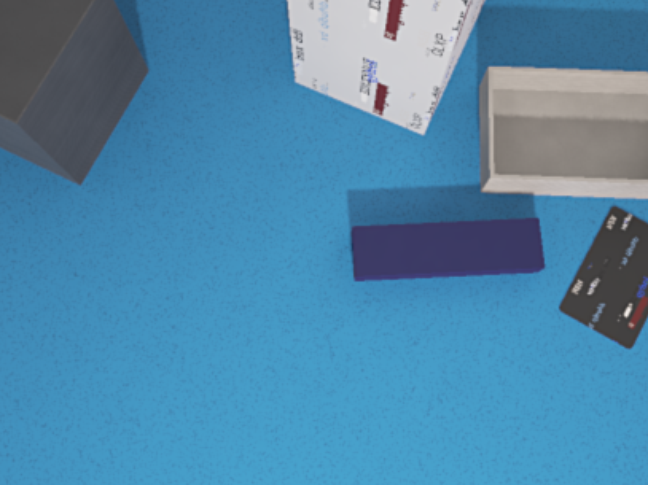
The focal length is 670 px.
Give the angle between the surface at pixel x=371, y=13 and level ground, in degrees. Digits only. 90
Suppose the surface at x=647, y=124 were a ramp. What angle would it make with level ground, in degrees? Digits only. 0
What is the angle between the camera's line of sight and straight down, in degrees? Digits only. 15
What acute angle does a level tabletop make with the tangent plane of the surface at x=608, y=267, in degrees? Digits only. 0
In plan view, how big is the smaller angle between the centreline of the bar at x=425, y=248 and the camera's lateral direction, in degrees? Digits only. 3
